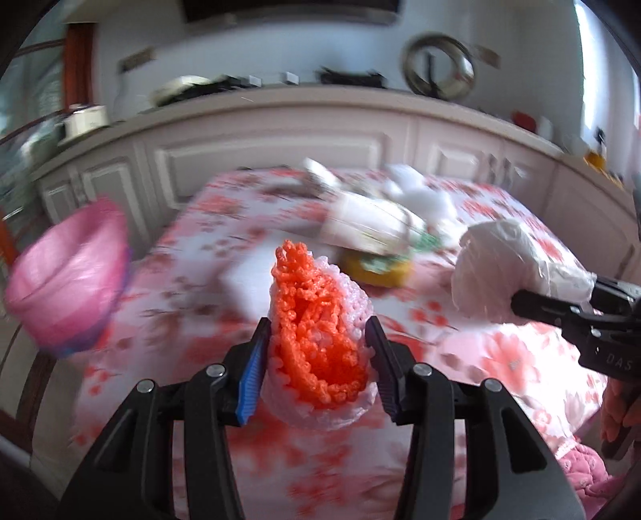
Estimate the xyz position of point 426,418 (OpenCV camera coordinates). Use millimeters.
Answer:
(29, 42, 53)

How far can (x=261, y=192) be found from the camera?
448 mm

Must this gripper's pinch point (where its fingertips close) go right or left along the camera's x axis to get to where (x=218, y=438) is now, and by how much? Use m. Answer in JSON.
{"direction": "left", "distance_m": 0.025}

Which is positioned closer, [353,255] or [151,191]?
[353,255]

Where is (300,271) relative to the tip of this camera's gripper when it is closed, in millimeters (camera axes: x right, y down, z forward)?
(-9, -31, -17)

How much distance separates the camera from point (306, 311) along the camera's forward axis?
0.106 metres

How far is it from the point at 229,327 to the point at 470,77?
101.9 centimetres

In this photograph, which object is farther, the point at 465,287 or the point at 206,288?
the point at 206,288

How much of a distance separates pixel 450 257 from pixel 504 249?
18.6cm

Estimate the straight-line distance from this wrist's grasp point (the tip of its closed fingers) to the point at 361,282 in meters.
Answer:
0.131

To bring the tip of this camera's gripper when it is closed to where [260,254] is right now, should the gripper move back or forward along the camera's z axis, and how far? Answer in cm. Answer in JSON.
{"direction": "forward", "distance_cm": 8.6}

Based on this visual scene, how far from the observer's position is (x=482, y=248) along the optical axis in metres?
0.134

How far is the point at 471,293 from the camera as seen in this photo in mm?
141

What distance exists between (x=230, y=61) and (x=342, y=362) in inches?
48.57

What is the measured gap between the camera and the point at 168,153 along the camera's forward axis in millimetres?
534

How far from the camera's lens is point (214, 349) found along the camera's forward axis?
197 millimetres

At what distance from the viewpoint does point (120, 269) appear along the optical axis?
0.834 ft

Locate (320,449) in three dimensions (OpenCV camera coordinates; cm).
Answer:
(0.0, 12.9, 13.6)

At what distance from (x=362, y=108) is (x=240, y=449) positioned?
0.620 m

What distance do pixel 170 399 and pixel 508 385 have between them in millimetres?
253

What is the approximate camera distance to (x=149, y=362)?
177mm

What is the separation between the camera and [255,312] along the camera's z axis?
0.706 feet

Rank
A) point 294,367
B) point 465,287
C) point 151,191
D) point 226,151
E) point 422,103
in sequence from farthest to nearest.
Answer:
point 151,191
point 226,151
point 422,103
point 465,287
point 294,367

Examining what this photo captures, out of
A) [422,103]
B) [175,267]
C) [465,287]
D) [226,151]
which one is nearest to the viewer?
[465,287]

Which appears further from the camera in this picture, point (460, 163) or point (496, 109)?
point (496, 109)

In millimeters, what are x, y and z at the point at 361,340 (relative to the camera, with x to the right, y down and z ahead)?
(19, 35, 106)
